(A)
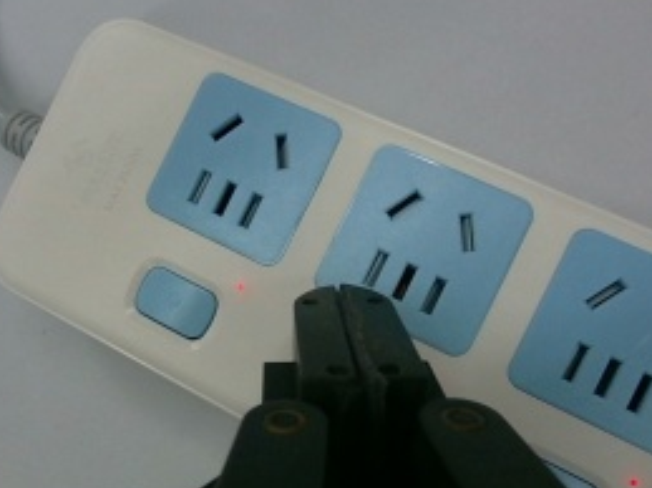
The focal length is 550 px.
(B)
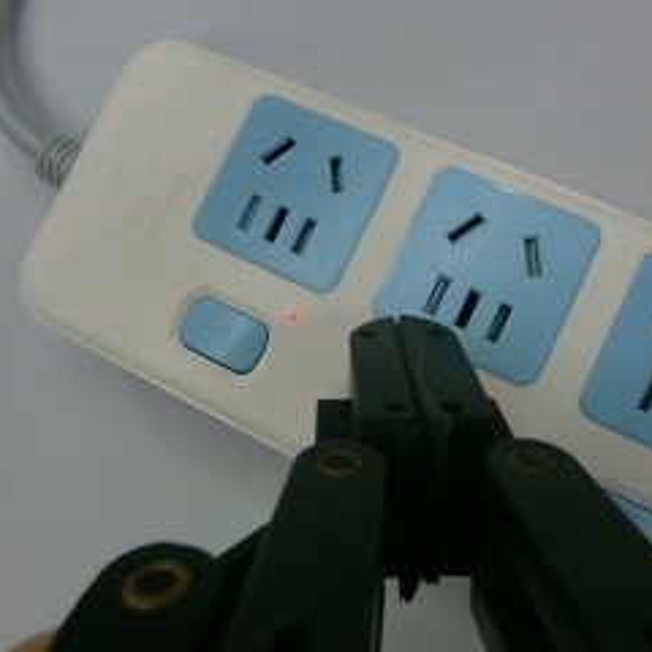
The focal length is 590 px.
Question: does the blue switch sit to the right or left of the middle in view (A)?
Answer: Left

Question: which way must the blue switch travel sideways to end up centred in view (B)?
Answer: Right

